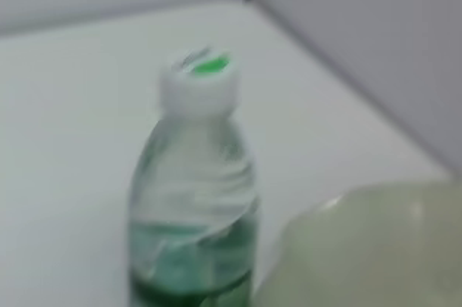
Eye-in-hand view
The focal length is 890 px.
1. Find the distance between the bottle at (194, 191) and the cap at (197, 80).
~4.9 cm
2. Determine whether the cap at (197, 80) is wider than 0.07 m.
no
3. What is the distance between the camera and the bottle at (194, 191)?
~36.9 cm
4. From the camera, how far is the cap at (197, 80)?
~34.8 cm
